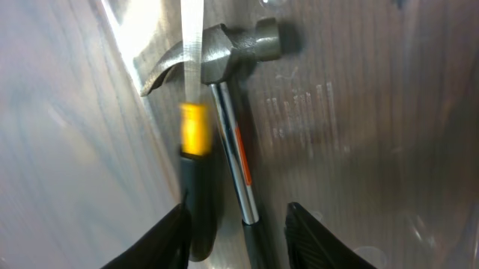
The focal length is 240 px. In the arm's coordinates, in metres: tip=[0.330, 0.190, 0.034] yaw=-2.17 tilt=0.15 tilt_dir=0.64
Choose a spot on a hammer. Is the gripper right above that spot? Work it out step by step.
Hammer: at (233, 47)
Going straight down, the gripper lands at: (247, 172)
Gap right in the image ~ -0.005 m
Gap up in the image ~ 0.063 m
Image right, in the arm's axes = (cos(yaw), sin(yaw)) = (cos(-2.17), sin(-2.17)) = (-0.564, -0.826)
Image up, in the arm's axes = (-sin(yaw), cos(yaw)) = (0.826, -0.564)
Move = gap right * image right + gap up * image up = -0.005 * (-0.564, -0.826) + 0.063 * (0.826, -0.564) = (0.055, -0.031) m
Goal = tip + move = (0.330, 0.190) + (0.055, -0.031) = (0.385, 0.159) m
Length of the move = sqrt(0.055**2 + (-0.031)**2) = 0.063 m
Lined up (within 0.02 m)? 0.063 >= 0.02, so no
